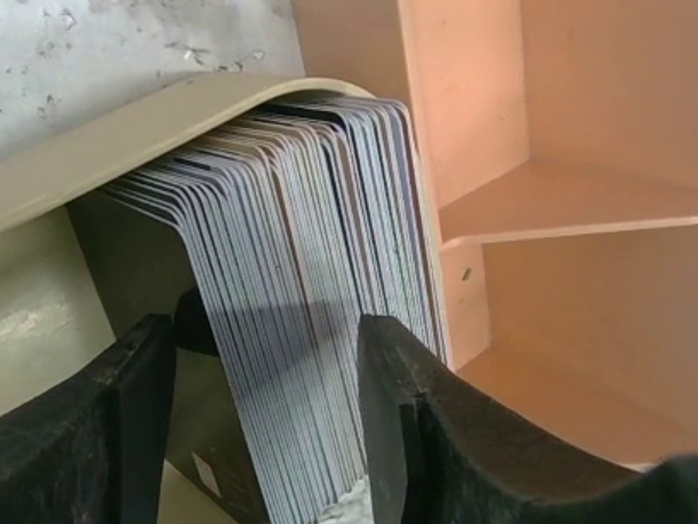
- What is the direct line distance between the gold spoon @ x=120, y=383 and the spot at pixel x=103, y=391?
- There isn't a gold spoon in this view.
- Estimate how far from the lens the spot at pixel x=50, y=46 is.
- 15.9 cm
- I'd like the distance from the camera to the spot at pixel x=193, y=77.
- 18.3 cm
